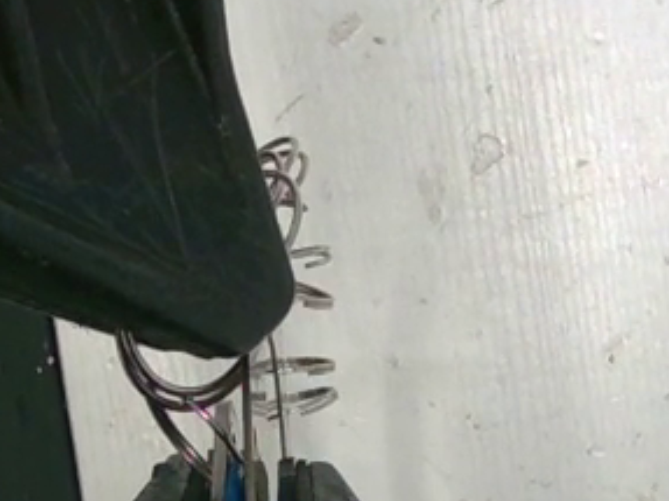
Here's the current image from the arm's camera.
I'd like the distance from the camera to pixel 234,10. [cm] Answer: Approximately 32.9 centimetres
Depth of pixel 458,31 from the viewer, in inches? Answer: Approximately 12.8 inches
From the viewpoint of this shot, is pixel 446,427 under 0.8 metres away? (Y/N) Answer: Y
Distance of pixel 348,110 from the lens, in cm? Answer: Approximately 32.5 centimetres
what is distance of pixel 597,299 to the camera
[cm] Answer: Approximately 31.7 centimetres
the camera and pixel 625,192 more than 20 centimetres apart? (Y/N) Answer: Y
